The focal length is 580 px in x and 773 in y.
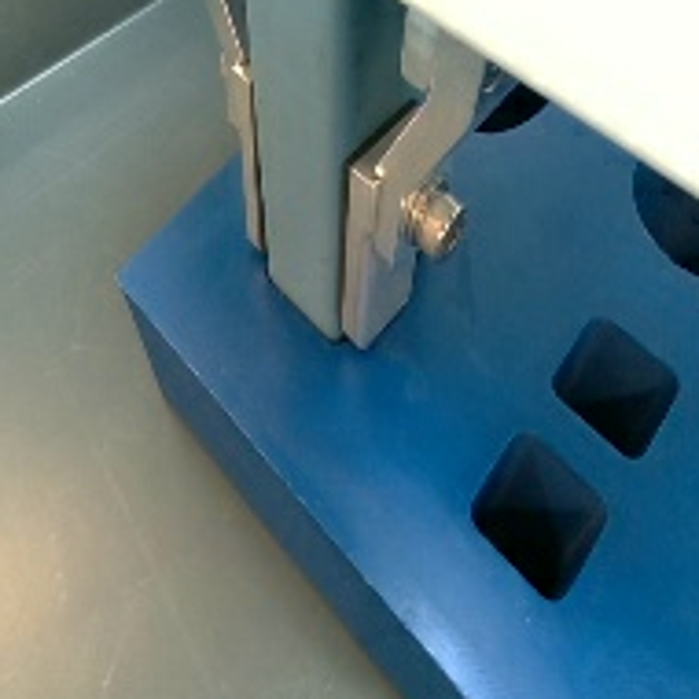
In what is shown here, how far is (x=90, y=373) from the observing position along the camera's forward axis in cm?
20.0

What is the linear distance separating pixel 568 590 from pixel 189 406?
10.8cm

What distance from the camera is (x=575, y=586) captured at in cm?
12.4

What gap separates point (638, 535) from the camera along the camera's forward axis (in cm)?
12.8

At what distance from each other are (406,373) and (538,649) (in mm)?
54

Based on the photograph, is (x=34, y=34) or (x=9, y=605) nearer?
(x=9, y=605)

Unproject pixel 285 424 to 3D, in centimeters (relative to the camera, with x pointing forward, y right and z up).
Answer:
(13.8, -1.6, -1.4)

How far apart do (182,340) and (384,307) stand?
0.173 feet

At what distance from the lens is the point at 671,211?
0.641ft

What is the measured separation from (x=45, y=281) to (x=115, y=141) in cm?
6.1

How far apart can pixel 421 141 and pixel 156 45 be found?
215mm

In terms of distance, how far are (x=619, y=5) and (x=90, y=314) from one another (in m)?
0.19

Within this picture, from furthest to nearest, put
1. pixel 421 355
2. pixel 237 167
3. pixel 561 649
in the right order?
1. pixel 237 167
2. pixel 421 355
3. pixel 561 649

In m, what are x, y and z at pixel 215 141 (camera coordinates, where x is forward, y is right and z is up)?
(0.248, -0.059, 0.068)

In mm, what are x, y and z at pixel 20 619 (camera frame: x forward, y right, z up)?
(164, -100, -62)

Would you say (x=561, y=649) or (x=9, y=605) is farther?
(x=9, y=605)

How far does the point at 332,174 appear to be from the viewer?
118mm

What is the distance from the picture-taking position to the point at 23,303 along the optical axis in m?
0.21

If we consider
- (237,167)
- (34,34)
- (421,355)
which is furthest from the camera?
(34,34)

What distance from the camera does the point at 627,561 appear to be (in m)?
0.13

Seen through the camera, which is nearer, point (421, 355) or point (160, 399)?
point (421, 355)

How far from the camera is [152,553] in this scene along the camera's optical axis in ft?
0.57

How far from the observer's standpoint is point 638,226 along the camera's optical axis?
0.16 m
